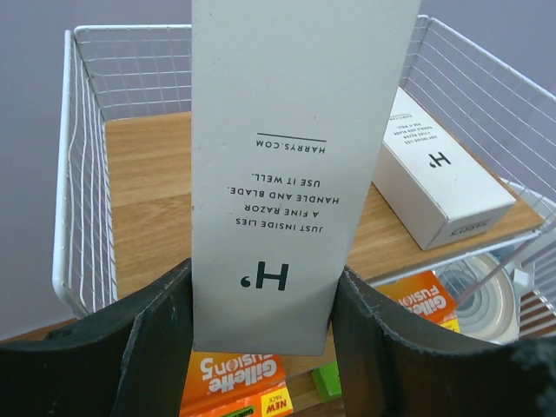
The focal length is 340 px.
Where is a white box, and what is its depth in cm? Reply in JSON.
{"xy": [445, 197], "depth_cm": 20.2}
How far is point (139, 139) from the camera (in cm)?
25.7
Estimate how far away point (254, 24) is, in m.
0.083
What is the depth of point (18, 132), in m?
0.335
